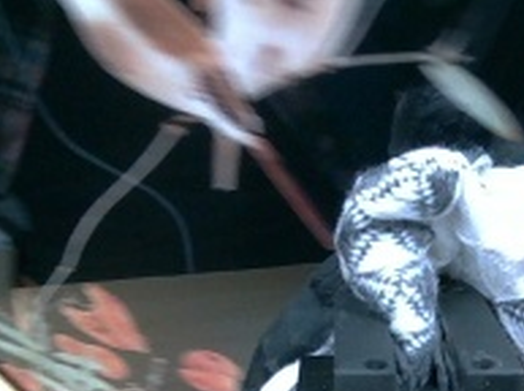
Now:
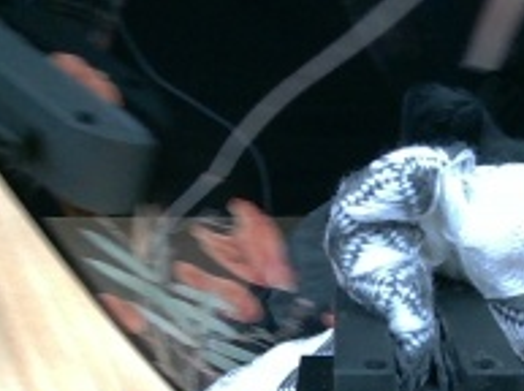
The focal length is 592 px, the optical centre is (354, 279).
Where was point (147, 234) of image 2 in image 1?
[26, 313]
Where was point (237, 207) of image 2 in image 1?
[89, 290]
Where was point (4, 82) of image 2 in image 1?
out of view
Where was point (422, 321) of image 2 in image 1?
moved
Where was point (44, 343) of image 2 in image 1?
out of view
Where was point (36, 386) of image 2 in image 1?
out of view
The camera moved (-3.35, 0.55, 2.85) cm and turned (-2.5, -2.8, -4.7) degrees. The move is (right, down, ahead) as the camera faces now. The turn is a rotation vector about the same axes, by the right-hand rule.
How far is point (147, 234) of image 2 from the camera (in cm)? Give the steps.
In image 1: (26, 313)
Lens distortion: small
Without the rotation = (26, 313) rotated by (2.5, 2.8, 4.7) degrees = (62, 262)
Shift in x = 62 - 147 = -85 px
Pixels from centre = 62 - 354 = -292 px
Depth = (focal length * move right - pixels from centre * move ahead) / shift = (592 * (-3.35) - (-292) * 2.85) / (-85) = (-1983.2 - (-832.2)) / (-85) = -1151 / (-85) = 13.5 cm
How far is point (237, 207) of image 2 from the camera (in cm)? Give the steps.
In image 1: (89, 290)
Lens distortion: small
Without the rotation = (89, 290) rotated by (2.5, 2.8, 4.7) degrees = (124, 244)
Shift in x = 124 - 237 = -113 px
Pixels from centre = 124 - 354 = -230 px
Depth = (focal length * move right - pixels from centre * move ahead) / shift = (592 * (-3.35) - (-230) * 2.85) / (-113) = (-1983.2 - (-655.5)) / (-113) = -1327.7 / (-113) = 11.7 cm
